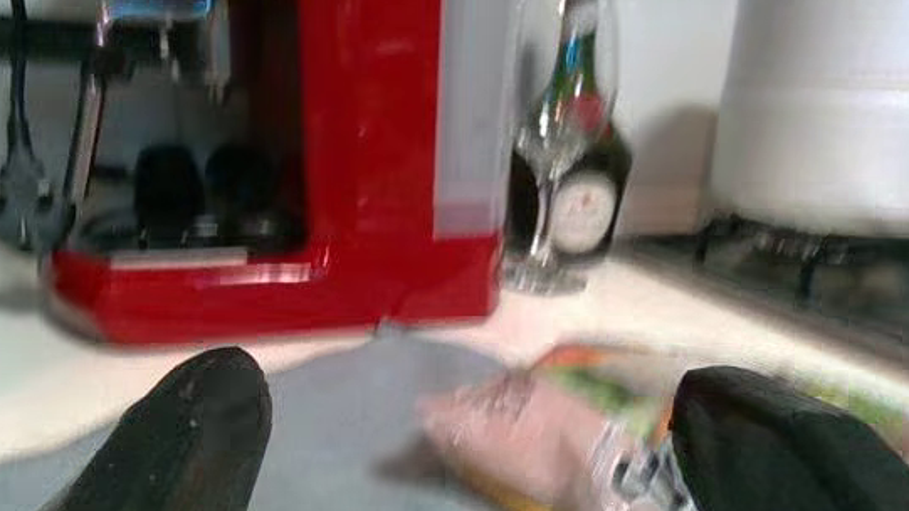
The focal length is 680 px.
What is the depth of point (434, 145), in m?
0.371
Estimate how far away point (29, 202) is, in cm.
35.1
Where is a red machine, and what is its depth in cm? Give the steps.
Position in the image: (360, 29)
Edge pixels: (76, 127), (509, 127)
Apparent span = 509 − 76 = 433 px
Actual span ≈ 23.3 cm
Distance = focal length × actual span / apparent span = 680 × 23.3 / 433 = 36.6 cm
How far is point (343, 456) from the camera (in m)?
0.240
